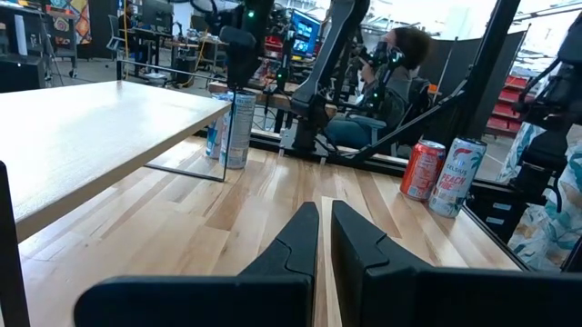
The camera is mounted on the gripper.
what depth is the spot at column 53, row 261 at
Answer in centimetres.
30 centimetres

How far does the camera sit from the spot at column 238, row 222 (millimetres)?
435 millimetres

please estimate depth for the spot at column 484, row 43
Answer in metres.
0.65 metres

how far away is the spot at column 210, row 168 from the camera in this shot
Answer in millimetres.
594 millimetres

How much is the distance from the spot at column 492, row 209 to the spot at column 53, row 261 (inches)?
36 inches

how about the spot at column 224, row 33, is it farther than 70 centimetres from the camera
no

